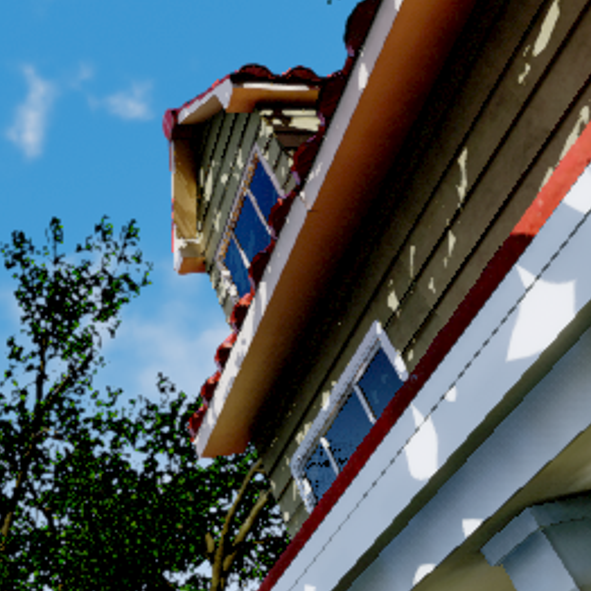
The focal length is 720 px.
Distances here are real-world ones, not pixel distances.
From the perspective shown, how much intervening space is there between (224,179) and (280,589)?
5667 mm

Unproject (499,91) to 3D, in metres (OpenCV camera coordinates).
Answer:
(1.09, -1.14, 4.23)

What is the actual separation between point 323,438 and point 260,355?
87 cm

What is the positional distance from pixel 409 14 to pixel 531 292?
324 centimetres

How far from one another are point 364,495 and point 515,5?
316 centimetres

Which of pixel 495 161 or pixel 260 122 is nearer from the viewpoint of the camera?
pixel 495 161

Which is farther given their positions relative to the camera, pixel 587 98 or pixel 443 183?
pixel 443 183

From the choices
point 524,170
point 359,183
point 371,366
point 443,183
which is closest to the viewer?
point 524,170

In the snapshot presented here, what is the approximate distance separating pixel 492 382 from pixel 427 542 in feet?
1.72

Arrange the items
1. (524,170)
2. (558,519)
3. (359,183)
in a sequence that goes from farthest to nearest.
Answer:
1. (359,183)
2. (524,170)
3. (558,519)

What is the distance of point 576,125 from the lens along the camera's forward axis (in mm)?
3809

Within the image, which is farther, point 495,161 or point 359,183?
point 359,183

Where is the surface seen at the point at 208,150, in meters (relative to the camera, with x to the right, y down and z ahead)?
(-1.00, -1.61, 7.88)

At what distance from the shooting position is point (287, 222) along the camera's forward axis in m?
5.39

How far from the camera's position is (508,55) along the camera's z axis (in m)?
4.13

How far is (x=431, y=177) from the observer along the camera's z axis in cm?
474

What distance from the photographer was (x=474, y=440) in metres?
1.59

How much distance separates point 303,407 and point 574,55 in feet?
11.8

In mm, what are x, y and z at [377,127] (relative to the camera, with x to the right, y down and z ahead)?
(492, -1086, 4777)

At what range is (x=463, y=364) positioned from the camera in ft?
5.11

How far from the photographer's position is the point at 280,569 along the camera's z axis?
2.35m

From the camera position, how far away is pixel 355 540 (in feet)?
6.41

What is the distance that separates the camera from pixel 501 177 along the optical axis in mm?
4240
